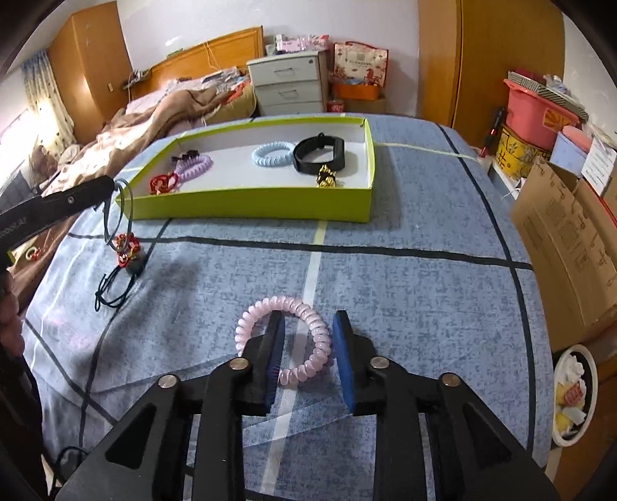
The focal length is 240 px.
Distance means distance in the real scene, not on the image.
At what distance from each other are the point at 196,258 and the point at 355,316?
0.126 metres

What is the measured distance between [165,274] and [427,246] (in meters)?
0.201

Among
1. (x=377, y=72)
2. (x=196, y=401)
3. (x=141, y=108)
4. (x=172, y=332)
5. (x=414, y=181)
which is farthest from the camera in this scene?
(x=141, y=108)

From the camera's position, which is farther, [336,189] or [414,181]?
[414,181]

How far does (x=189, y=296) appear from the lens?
0.152 metres

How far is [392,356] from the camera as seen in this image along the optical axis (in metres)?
0.114

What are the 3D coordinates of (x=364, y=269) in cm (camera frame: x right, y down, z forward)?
(3.7, 0.7, 15.0)

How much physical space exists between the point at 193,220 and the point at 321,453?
0.680ft

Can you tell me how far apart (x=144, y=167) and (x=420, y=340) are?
34.3cm

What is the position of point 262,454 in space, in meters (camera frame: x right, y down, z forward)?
(-0.022, 0.099, 0.088)

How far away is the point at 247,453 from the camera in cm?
8.8

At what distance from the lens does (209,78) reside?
1.153 m

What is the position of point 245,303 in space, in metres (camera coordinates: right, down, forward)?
(-0.039, 0.028, 0.145)

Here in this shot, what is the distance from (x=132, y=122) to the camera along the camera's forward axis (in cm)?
100.4

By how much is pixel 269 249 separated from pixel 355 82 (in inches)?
59.43

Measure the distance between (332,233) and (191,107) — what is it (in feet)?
3.485

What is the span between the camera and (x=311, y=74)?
960 millimetres

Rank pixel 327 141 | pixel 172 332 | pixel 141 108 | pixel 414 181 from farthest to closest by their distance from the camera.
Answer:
pixel 141 108 → pixel 327 141 → pixel 414 181 → pixel 172 332

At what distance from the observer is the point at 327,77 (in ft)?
3.738

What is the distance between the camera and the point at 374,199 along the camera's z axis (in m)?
0.190

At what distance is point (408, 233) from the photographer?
0.538ft

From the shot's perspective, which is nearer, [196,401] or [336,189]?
[196,401]
